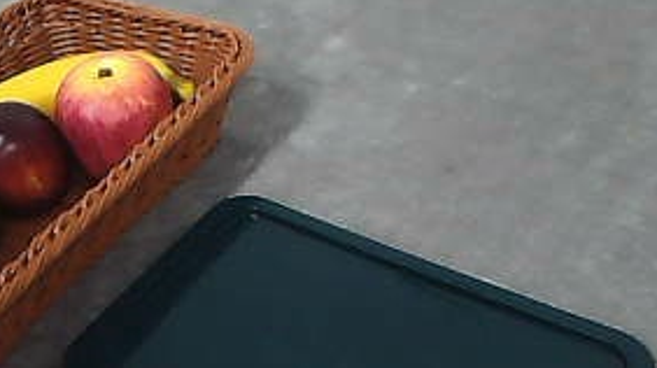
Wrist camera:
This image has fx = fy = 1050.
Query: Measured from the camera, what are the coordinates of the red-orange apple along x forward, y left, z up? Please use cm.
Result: (59.8, 11.5, 6.0)
